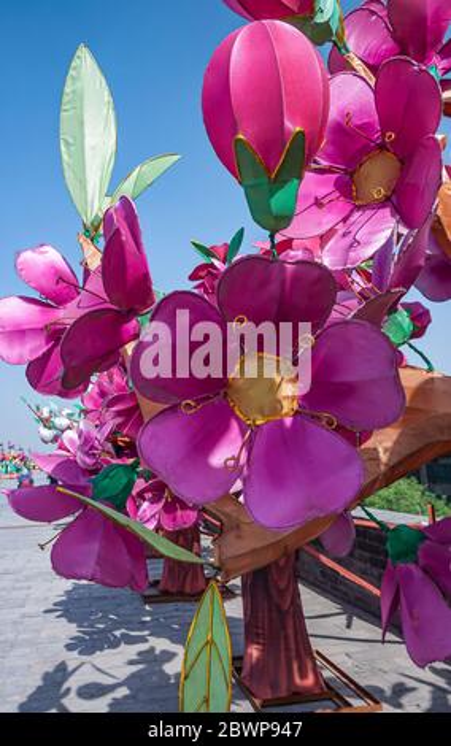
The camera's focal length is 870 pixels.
Input: how long the yellow-green leaf @ [207, 659] is?
A: 26 centimeters
B: 51 centimeters
Output: B
Input: In three-dimensional space, how far apart are the yellow flower center @ [262, 389] and the giant pink artificial flower @ [270, 407]?
A: 7 centimeters
B: 12 centimeters
Output: A
Input: Work out how far the yellow-green leaf @ [207, 659] is from the camera's viewpoint.
A: 818 centimeters
B: 530 centimeters
C: 344 centimeters
Output: C
Input: Could you tell me the width of the giant pink artificial flower @ [270, 407]?
A: 51 centimeters
B: 92 centimeters
Output: B
Input: Tell me how wide the magenta flower petal @ [299, 473] is.
A: 416 centimeters
B: 41 centimeters
C: 88 centimeters
D: 191 centimeters
Output: B
